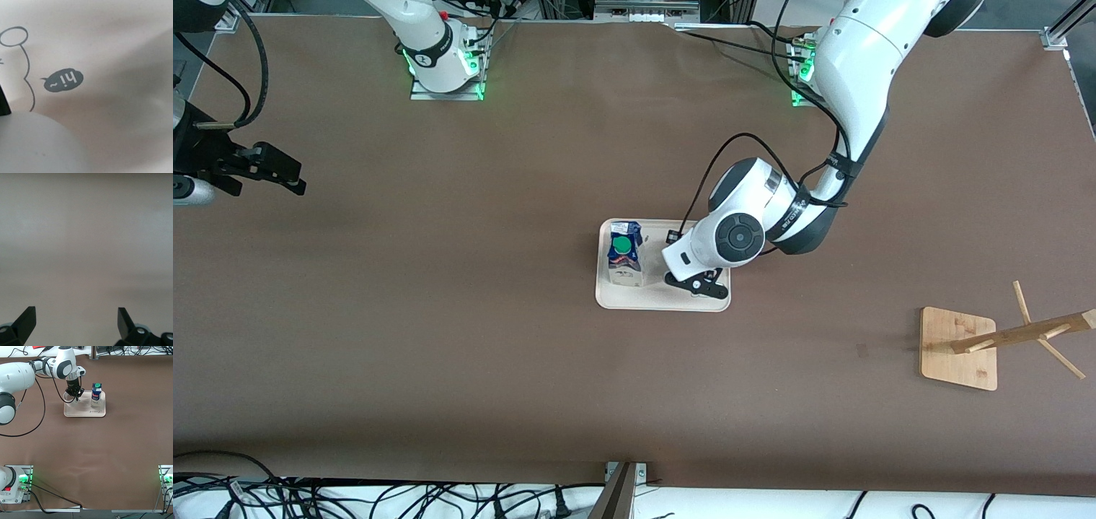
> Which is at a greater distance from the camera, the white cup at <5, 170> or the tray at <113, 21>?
The tray.
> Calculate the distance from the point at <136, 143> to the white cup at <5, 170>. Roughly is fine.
15 centimeters.
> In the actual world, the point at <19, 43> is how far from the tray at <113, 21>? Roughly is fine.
7 centimeters.
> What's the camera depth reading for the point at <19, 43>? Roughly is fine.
21 centimeters.
